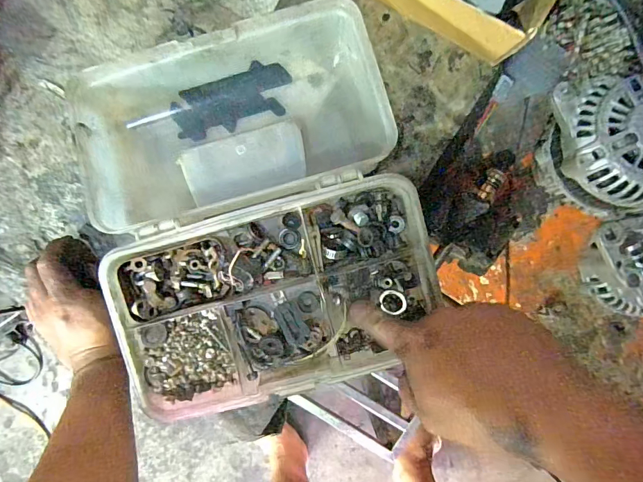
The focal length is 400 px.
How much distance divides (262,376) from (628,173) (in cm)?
39.5

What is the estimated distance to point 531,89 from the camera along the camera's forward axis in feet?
1.76

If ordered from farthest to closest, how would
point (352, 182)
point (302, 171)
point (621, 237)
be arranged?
point (621, 237) → point (302, 171) → point (352, 182)

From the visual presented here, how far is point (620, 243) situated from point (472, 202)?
0.18 m

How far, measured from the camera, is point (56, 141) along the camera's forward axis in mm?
430

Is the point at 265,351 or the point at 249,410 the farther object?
the point at 249,410

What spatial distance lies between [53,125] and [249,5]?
0.826ft

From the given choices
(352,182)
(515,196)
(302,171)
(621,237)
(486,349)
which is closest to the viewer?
(486,349)

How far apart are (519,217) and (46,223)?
22.63 inches

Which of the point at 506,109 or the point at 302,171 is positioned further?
the point at 506,109

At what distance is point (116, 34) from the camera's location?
1.411 feet

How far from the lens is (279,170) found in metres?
0.42

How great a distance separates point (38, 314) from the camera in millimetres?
384

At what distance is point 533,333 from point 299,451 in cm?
82.0

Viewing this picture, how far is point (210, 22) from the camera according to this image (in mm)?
434

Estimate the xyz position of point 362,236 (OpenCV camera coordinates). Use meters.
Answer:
(0.034, -0.003, 0.350)

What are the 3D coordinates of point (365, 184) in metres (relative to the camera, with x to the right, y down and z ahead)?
(0.036, -0.047, 0.345)

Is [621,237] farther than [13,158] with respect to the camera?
Yes

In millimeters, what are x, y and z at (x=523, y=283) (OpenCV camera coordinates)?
(262, 57, 547)

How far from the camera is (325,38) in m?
0.42

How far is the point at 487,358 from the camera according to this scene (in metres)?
0.26

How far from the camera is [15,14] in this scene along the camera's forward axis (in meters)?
0.42

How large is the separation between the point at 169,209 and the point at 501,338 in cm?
32.1
